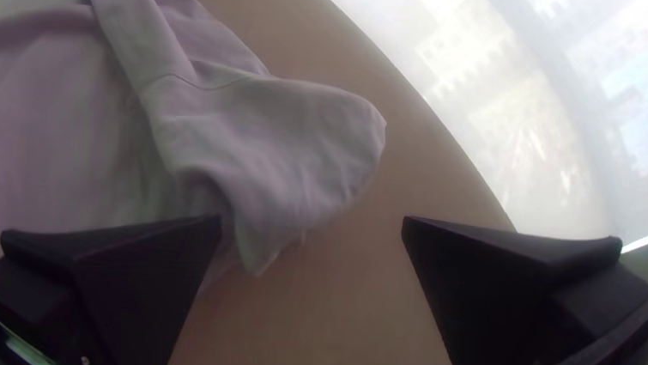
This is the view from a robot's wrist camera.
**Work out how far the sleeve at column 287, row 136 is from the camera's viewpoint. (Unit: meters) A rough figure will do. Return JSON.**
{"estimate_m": 0.20}

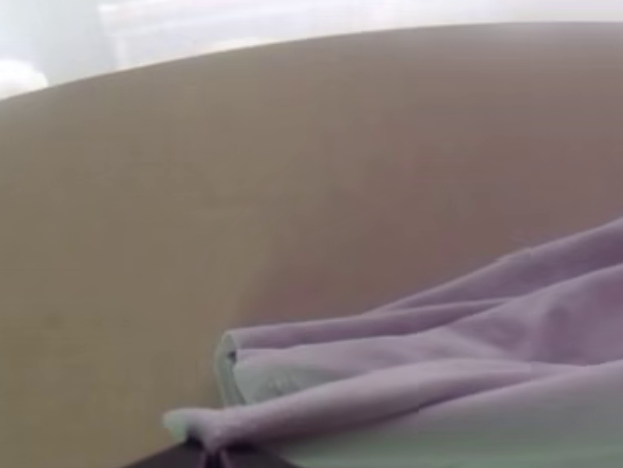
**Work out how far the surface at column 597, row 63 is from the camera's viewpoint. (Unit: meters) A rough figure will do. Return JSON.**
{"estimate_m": 0.46}

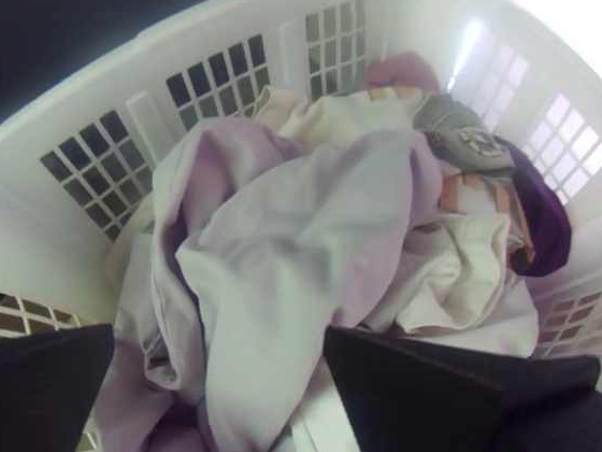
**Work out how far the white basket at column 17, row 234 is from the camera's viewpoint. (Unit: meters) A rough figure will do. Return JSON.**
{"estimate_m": 0.25}

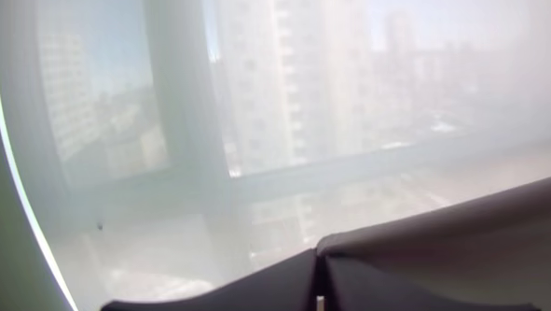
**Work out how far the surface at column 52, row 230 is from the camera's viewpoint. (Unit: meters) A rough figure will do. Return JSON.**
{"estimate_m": 0.77}

